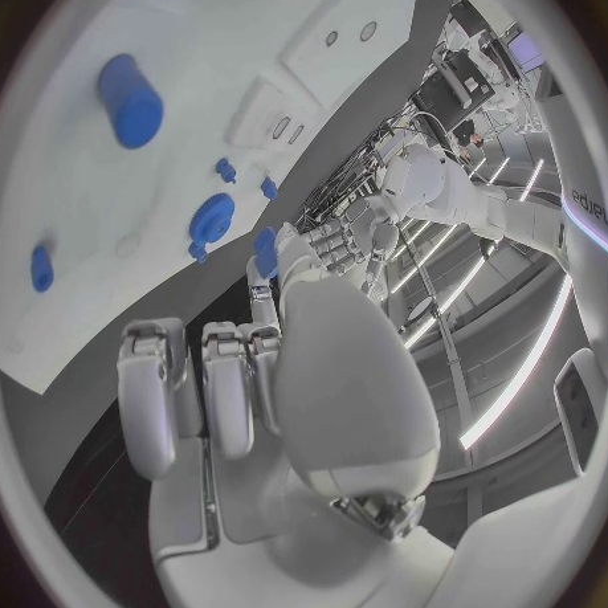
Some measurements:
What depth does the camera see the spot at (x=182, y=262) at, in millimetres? Maybe 206 mm.
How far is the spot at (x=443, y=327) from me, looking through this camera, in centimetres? Maybe 249 cm.
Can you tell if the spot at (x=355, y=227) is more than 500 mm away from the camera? no
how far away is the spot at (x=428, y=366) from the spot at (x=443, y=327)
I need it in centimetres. About 70 cm.
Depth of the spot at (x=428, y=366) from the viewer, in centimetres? Around 283 cm.
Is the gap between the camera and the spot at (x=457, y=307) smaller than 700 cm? yes
